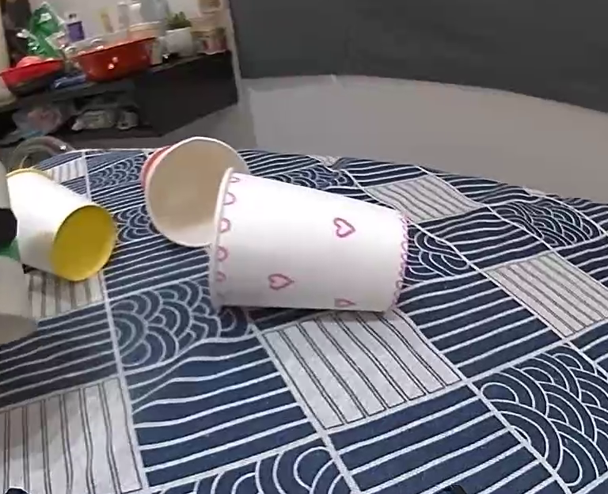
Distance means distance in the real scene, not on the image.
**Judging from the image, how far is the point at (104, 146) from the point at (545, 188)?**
104.3 cm

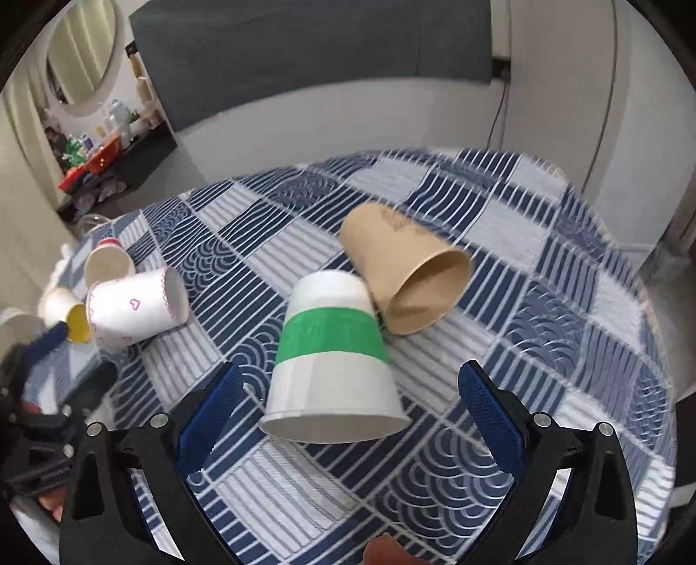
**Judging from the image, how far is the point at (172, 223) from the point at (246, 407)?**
30.3 cm

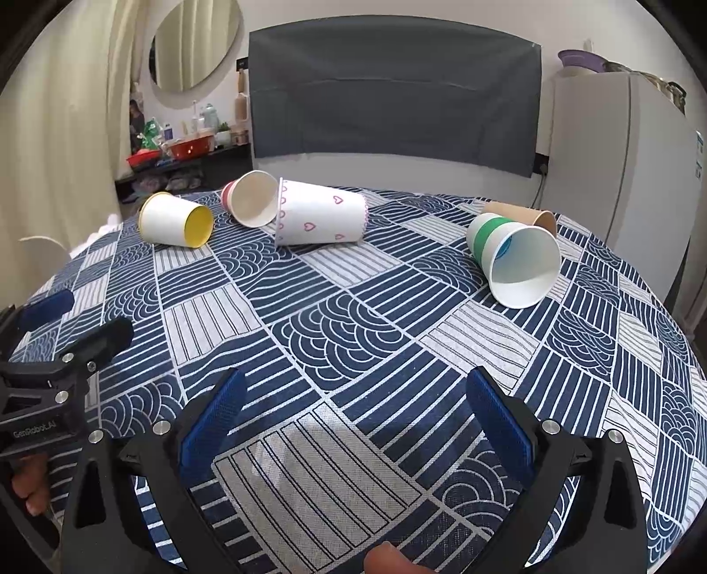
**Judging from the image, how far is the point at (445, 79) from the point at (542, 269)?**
93.9 cm

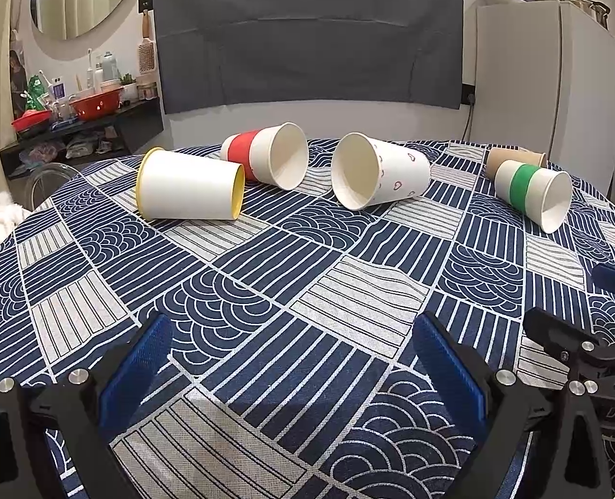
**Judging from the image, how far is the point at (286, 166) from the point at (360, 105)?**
81.8 cm

